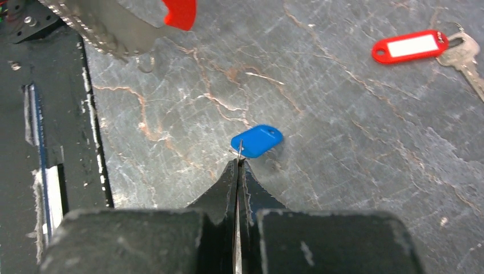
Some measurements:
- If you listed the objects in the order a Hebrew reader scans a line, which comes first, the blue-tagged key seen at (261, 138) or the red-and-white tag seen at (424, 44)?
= the red-and-white tag
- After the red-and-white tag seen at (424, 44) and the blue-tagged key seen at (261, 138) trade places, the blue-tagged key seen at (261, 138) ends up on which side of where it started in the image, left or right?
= right
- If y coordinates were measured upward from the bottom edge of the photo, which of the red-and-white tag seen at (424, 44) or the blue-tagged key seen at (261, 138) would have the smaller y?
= the blue-tagged key
